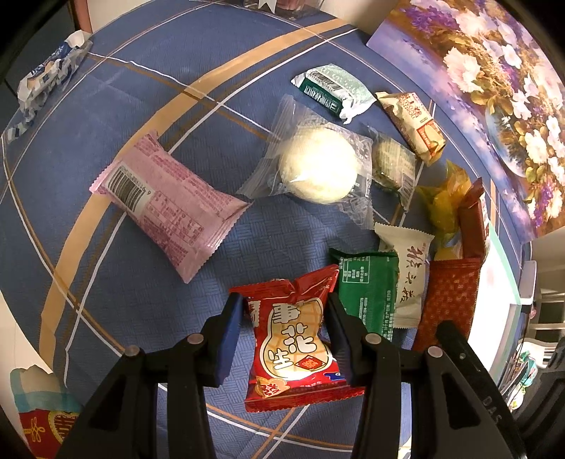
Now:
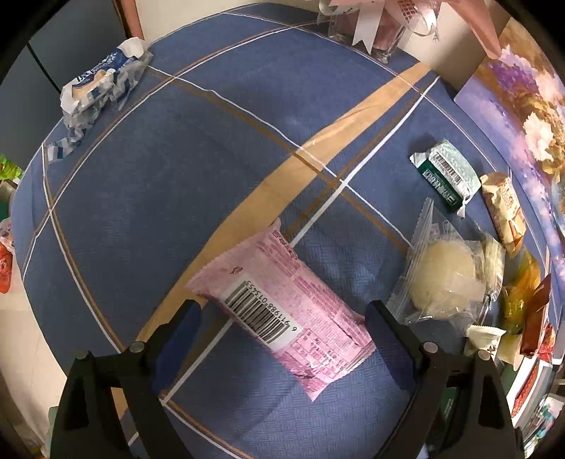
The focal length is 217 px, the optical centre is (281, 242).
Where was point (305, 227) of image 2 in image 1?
[183, 137]
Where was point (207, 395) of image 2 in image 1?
[107, 294]
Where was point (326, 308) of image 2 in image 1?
[175, 174]
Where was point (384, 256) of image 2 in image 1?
[254, 152]
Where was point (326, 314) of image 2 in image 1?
[174, 178]
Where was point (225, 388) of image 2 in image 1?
[119, 283]
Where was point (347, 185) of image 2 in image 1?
[222, 105]
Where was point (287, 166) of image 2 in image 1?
[175, 100]
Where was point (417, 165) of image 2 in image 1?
[298, 85]
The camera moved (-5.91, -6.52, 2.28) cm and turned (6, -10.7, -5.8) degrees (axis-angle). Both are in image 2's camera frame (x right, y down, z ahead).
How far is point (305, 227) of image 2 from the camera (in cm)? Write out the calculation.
Same point in image 1: (183, 137)
Lens distortion: too large to triangulate
Depth ≈ 14.6 cm
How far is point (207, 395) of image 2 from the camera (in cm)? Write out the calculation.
Same point in image 1: (107, 294)
Lens distortion: too large to triangulate
Depth ≈ 11.6 cm
